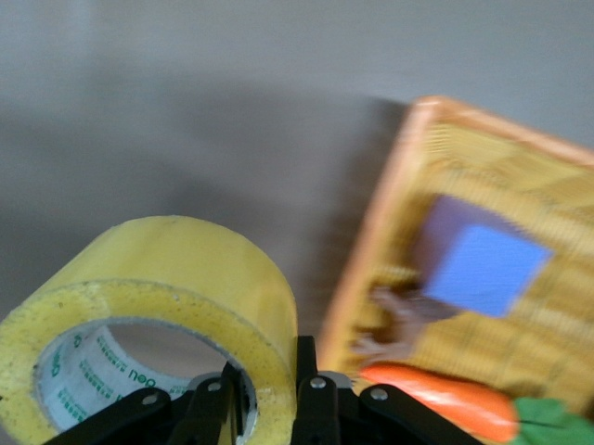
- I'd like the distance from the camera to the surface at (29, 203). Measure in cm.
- 33.0 cm
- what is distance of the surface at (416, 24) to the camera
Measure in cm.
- 26.5 cm
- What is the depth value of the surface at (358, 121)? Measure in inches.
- 11.3 in
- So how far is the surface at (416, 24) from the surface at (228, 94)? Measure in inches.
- 6.0 in
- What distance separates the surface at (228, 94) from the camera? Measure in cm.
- 29.0 cm
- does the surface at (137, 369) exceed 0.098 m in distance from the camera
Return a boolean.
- true
